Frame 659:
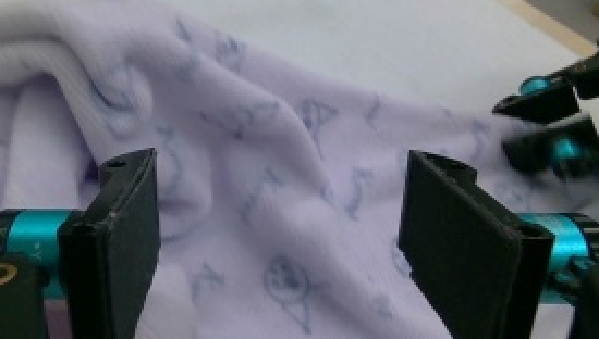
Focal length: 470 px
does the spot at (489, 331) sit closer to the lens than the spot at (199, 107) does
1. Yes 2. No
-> 1
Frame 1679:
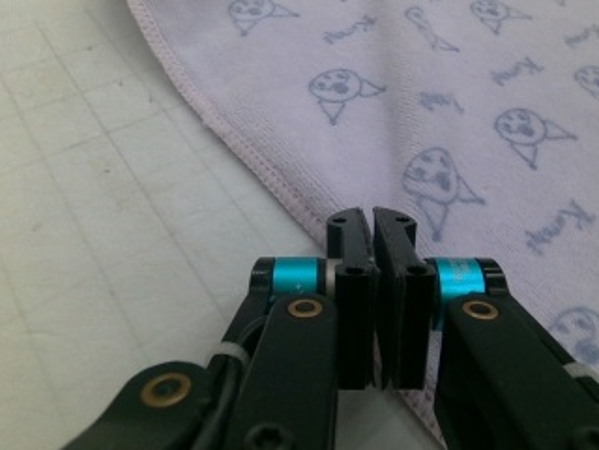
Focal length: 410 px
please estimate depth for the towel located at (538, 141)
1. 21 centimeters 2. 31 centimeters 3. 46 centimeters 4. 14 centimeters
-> 4
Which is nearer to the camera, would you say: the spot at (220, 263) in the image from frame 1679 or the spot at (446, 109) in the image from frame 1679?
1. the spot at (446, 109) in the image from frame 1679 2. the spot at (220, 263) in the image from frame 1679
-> 2
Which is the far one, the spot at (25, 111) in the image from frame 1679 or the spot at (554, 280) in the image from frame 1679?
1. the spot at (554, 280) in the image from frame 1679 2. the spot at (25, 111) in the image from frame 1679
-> 2
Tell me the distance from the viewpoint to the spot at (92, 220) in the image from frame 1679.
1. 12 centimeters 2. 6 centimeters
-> 1
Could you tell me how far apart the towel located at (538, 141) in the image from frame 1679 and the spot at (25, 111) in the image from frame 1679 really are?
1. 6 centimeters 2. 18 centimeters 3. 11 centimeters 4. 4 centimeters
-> 2
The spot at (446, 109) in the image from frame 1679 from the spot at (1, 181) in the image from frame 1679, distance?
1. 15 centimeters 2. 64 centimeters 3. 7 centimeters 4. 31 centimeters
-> 1
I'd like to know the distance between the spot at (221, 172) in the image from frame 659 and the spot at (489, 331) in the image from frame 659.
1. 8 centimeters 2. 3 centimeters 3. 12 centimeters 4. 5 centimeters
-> 3
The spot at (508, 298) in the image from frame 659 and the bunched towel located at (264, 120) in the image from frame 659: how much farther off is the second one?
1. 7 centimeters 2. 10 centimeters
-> 2
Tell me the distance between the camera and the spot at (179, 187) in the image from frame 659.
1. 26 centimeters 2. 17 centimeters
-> 2
